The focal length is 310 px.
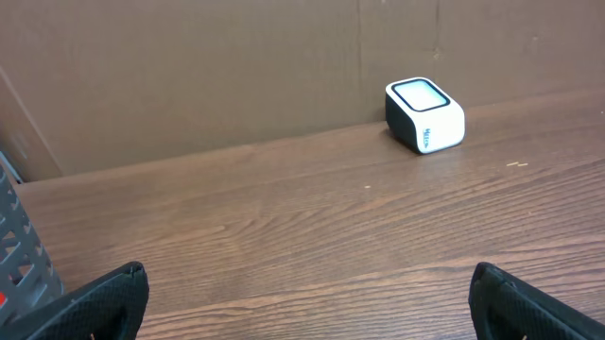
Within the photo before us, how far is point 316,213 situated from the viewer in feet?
1.31

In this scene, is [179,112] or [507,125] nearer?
[507,125]

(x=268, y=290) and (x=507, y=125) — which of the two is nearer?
(x=268, y=290)

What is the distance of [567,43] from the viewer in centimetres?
59.1

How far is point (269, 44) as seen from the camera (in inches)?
21.97

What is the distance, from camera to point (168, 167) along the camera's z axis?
1.934 feet

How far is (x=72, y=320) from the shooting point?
0.219 ft

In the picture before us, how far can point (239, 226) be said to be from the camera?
400 mm

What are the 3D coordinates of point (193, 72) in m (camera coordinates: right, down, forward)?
(-0.208, -0.187, 0.577)

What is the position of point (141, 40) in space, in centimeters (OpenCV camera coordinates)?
(-29.1, -23.5, 54.7)

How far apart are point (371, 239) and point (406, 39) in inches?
15.99

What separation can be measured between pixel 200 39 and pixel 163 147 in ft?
0.80

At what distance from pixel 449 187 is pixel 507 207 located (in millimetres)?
70

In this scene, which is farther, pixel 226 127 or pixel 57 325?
pixel 226 127

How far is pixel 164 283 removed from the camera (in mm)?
332

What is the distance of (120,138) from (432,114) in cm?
60.6

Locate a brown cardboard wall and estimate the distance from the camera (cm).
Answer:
(236,66), 57.5 cm

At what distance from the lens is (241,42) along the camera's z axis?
1.819 feet
